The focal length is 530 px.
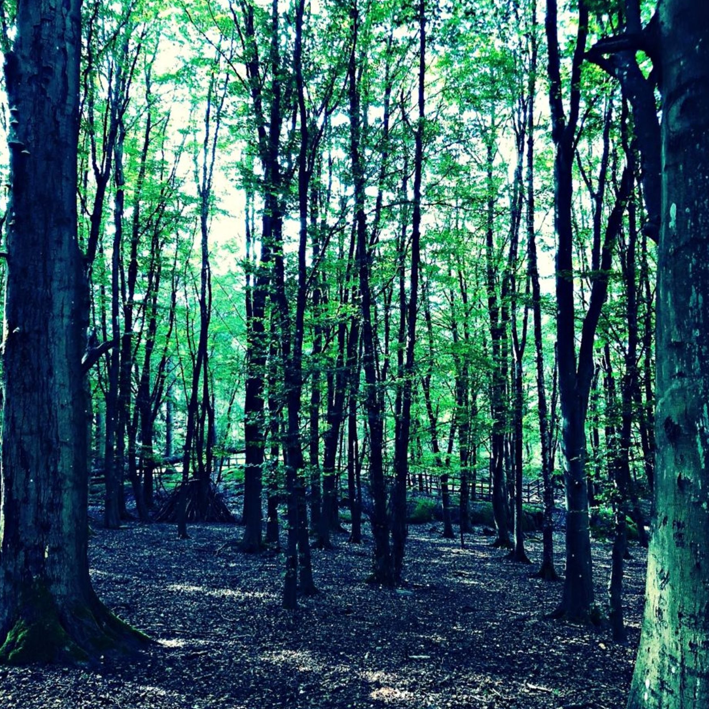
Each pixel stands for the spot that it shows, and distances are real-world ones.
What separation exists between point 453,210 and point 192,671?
1306 centimetres

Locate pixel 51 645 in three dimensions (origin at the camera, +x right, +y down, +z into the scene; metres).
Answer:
(-2.24, 2.15, 3.98)

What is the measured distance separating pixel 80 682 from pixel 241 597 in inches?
131

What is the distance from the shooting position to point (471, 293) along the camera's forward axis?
55.4 feet

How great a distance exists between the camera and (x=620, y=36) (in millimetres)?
2208

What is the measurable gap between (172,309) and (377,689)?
15.0 meters

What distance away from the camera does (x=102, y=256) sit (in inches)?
605

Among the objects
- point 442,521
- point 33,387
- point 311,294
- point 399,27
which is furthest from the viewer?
point 442,521

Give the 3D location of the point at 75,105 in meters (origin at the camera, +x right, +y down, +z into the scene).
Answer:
(-2.46, -2.20, 4.65)

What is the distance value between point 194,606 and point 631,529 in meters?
14.4

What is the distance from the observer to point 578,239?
10.9 meters

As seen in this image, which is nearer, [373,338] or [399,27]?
[399,27]

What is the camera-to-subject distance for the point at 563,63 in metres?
8.06

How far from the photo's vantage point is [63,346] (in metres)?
4.42

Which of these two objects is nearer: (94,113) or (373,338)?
(373,338)

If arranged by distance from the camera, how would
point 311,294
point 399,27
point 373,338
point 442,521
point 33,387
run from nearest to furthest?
point 33,387 → point 399,27 → point 373,338 → point 311,294 → point 442,521

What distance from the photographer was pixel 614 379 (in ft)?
42.5

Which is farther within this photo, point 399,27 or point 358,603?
point 399,27

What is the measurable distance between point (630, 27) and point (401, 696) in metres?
4.72

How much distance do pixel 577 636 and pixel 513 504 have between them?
1095cm

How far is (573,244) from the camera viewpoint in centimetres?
1288

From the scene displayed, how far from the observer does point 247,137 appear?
7850 millimetres

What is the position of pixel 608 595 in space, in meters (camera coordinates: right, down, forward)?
(4.17, 3.95, 8.75)
